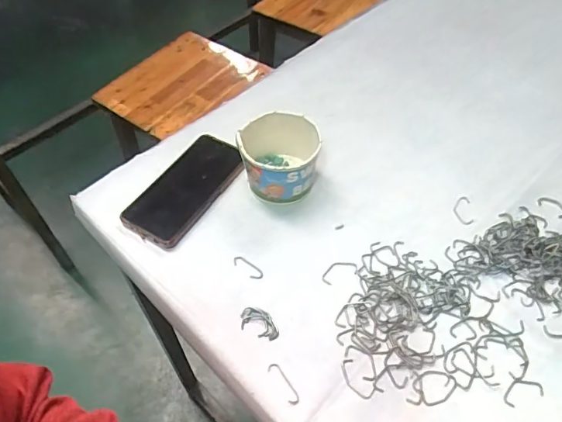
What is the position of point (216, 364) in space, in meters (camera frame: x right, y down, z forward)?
(-0.063, 0.151, 0.462)

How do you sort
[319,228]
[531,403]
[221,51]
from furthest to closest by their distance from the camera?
[221,51]
[319,228]
[531,403]

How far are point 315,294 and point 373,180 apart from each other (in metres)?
0.18

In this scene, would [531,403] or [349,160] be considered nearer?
[531,403]

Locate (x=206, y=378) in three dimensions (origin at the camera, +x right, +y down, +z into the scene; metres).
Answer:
(-0.192, 0.431, 1.206)

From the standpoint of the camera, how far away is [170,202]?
0.55 m

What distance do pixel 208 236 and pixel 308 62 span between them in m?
0.34

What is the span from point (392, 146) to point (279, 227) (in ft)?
0.65

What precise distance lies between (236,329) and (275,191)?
163mm

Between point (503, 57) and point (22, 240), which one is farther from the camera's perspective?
point (22, 240)

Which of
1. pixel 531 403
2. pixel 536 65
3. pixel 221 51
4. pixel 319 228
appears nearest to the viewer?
pixel 531 403

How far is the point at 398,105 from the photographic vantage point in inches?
26.04

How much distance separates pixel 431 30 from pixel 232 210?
46.1cm

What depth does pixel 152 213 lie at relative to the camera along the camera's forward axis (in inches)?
21.22

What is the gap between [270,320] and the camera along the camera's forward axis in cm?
47.8

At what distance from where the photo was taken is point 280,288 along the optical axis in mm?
502

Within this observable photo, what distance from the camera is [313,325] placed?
1.562 feet

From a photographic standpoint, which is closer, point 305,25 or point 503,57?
point 503,57

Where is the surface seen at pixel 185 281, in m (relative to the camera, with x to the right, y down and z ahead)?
(-0.103, 0.077, 0.507)

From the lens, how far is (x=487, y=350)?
1.508ft

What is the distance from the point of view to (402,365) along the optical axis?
1.485 ft

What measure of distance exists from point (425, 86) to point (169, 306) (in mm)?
465

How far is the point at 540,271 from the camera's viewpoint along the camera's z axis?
0.51m
